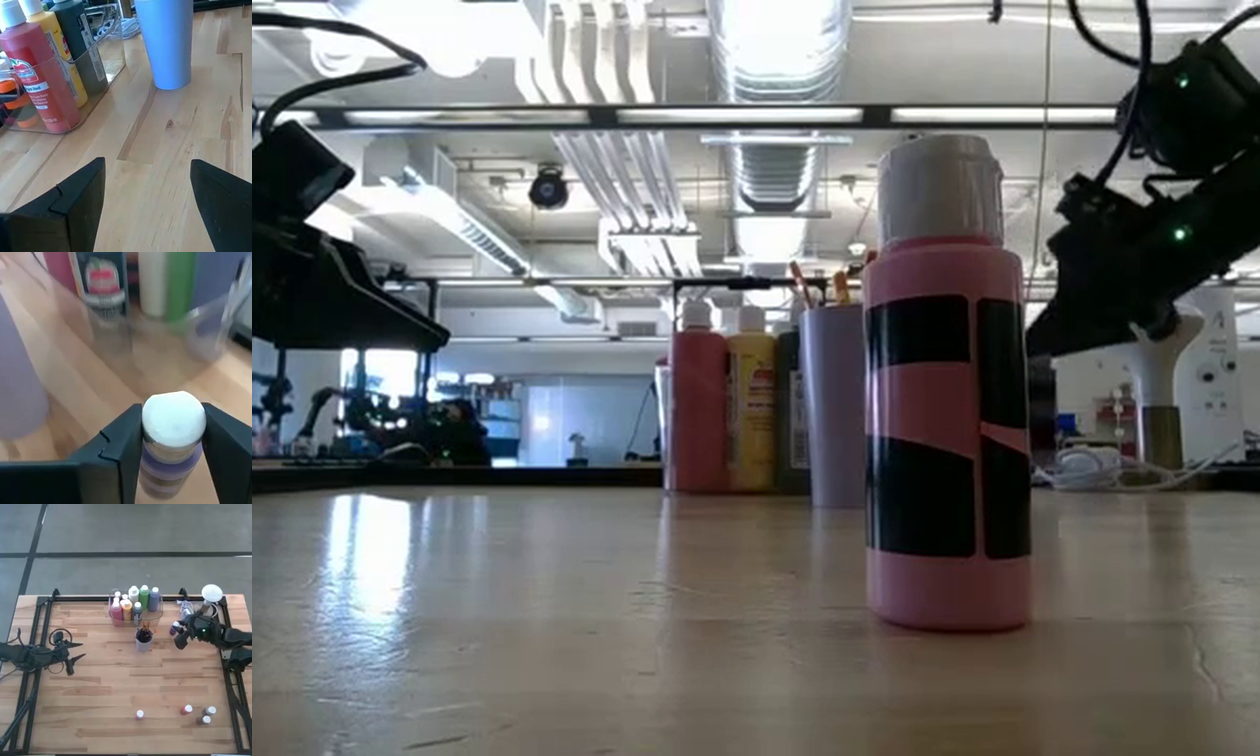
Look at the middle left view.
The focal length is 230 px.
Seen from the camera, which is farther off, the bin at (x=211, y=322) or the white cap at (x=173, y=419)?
The bin.
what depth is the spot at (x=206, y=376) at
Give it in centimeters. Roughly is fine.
Approximately 26 centimeters.
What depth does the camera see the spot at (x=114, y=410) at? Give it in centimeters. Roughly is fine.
Approximately 24 centimeters.
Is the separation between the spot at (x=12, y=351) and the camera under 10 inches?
Yes.
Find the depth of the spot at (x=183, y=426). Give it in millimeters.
Approximately 91 millimeters.
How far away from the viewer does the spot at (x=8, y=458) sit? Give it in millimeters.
Approximately 218 millimeters.
